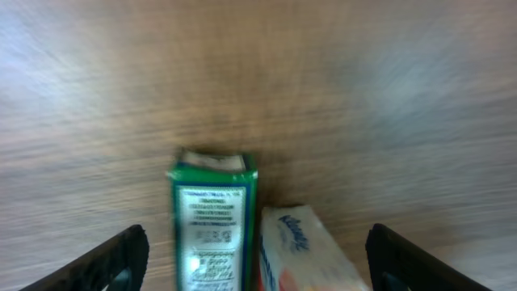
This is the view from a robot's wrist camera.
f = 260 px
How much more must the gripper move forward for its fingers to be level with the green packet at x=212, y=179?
The green packet at x=212, y=179: 0.7 cm.
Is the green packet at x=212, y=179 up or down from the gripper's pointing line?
It's up.
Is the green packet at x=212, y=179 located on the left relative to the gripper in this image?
Yep.
